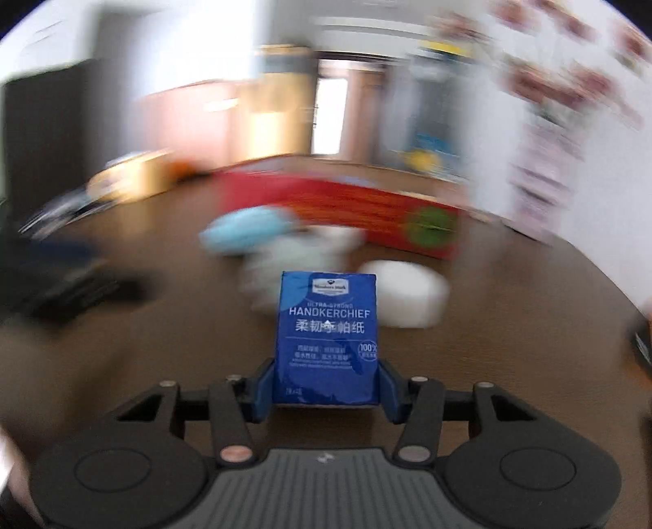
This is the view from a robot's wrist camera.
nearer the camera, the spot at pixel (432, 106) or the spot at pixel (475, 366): spot at pixel (475, 366)
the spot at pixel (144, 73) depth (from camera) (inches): 92.3
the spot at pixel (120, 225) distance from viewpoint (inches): 14.4
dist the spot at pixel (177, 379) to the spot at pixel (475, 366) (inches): 8.0
